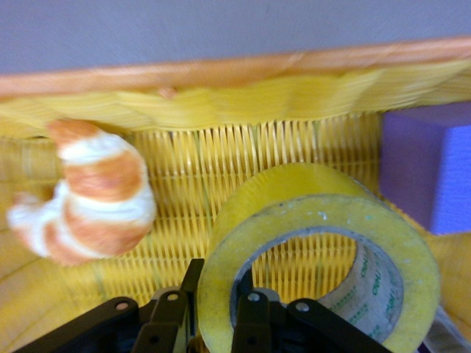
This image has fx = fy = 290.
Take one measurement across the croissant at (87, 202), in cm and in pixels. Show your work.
Actual size: about 9.1 cm
Edges: (59, 262), (118, 137)
Size in the image = sqrt((118 - 59)^2 + (262 - 137)^2) = 138 px
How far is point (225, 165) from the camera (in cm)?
20.6
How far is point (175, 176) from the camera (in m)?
0.21
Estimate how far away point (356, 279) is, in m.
0.17
